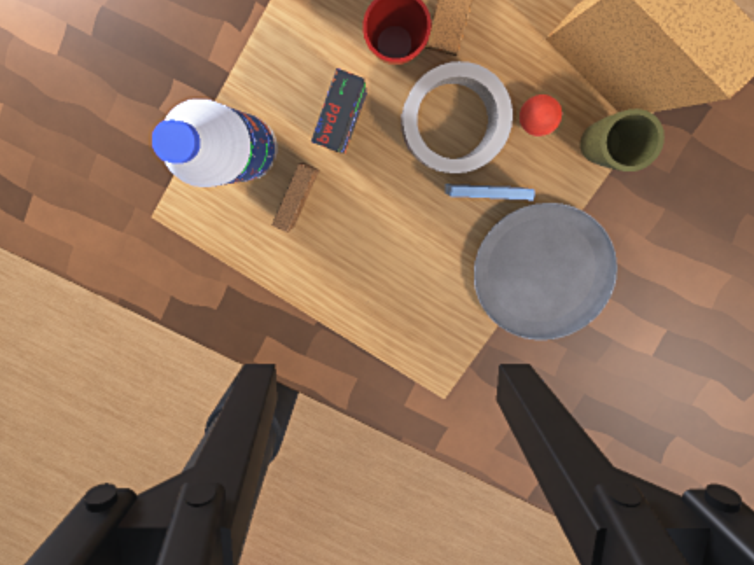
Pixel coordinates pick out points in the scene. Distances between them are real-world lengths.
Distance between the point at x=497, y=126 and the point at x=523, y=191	6.7 cm
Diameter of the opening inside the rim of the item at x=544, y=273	14.4 cm
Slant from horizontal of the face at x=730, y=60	0 degrees
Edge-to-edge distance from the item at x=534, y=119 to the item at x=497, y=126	1.4 cm
